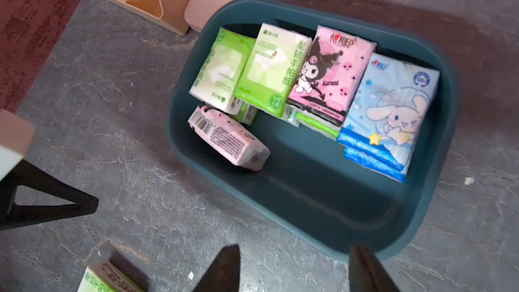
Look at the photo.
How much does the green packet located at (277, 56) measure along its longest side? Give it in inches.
I'd say 2.8 in.
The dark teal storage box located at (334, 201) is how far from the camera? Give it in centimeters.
Roughly 25.5 cm.
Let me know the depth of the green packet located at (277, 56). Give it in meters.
Somewhere near 0.251 m.
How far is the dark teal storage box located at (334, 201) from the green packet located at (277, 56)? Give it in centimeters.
Close to 13.7 cm.
